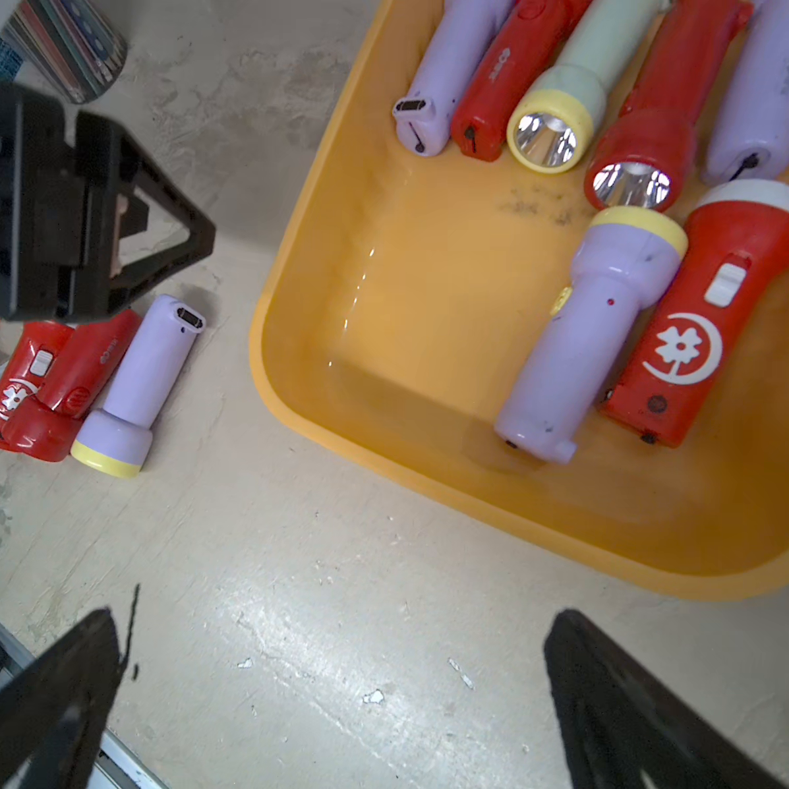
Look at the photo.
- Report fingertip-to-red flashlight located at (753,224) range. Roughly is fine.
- 255 millimeters
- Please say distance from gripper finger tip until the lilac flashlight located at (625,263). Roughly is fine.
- 218 millimeters
